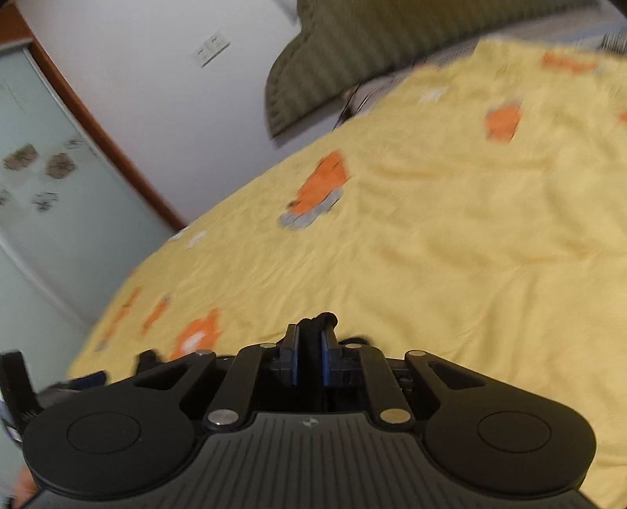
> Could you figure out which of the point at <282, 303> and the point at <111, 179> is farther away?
point at <111, 179>
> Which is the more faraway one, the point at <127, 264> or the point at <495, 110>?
point at <127, 264>
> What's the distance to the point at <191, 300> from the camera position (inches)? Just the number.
15.9
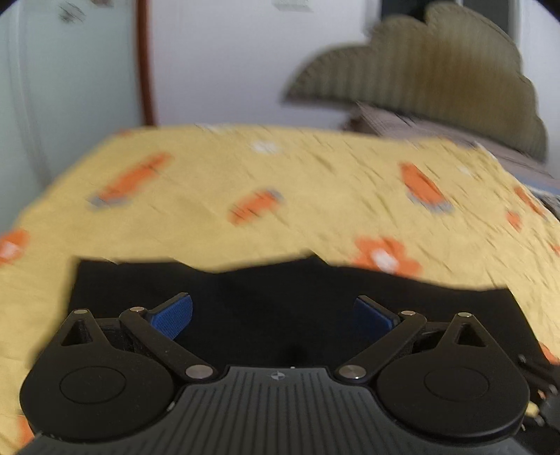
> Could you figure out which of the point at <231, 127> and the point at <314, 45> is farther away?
point at <314, 45>
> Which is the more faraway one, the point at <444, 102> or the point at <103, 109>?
point at <444, 102>
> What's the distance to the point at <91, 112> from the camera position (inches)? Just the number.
31.2
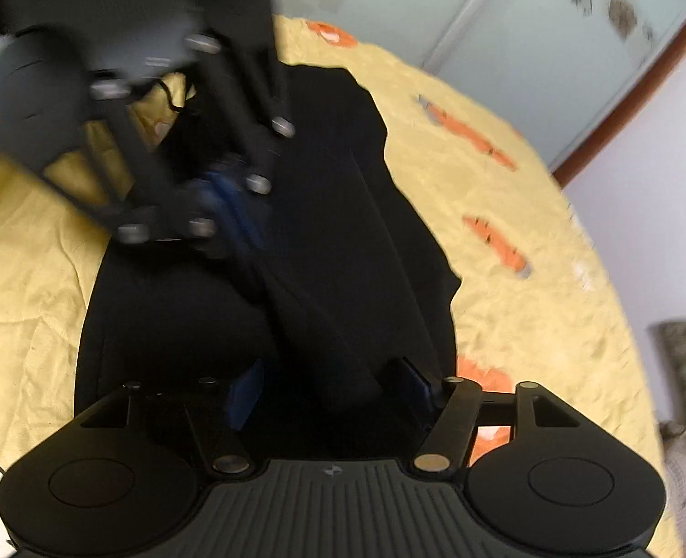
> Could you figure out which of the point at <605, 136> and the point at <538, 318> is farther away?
point at <605, 136>
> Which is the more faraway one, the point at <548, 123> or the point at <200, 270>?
point at <548, 123>
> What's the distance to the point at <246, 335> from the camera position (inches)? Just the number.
5.3
